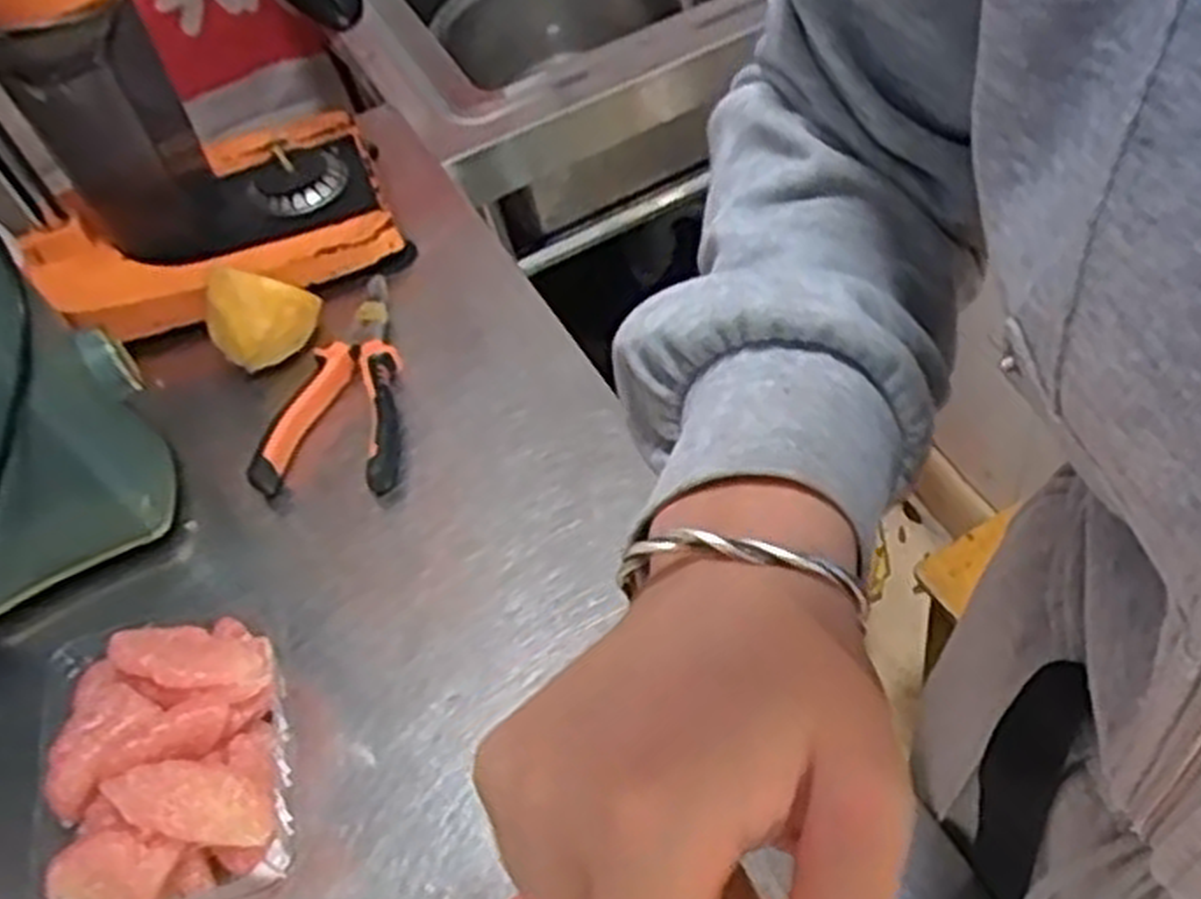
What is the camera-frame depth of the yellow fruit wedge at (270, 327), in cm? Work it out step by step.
Edges: (204, 320), (319, 320)
Actual size parallel to the image plane: about 7.9 cm
Size in the image = 319 - 204 = 115 px
Focal length: about 1040 px
Distance = focal length * actual size / size in the image = 1040 * 7.9 / 115 = 71.4 cm
